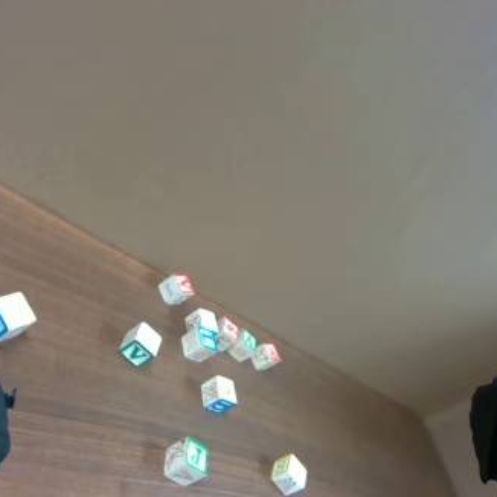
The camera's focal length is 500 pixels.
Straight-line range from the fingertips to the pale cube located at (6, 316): 36.9 cm.
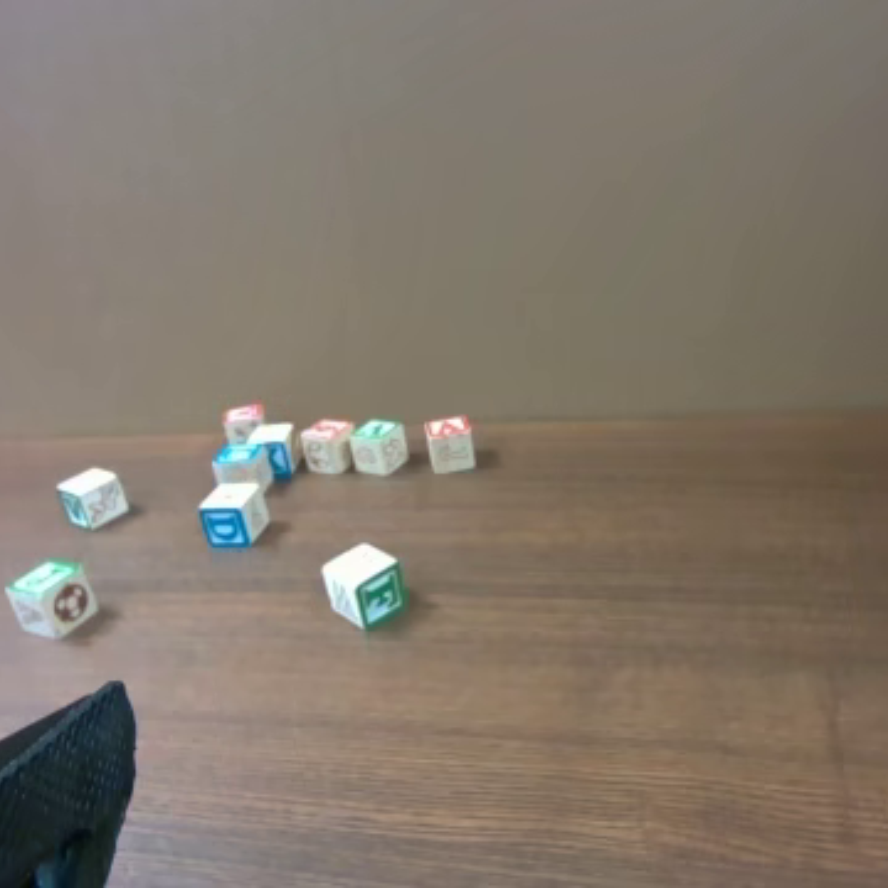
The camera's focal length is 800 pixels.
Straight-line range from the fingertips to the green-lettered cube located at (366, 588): 33.1 cm.
